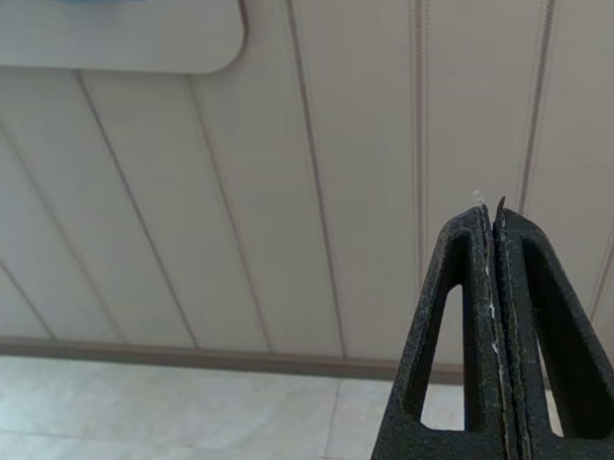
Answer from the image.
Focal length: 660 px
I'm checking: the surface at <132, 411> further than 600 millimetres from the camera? yes
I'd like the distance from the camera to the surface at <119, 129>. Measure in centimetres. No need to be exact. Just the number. 83
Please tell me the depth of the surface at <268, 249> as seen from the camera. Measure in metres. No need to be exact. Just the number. 0.94
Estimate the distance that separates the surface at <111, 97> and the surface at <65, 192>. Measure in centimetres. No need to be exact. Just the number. 18
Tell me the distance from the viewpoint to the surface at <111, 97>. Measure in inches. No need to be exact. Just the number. 31
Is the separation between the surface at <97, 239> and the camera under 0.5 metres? no
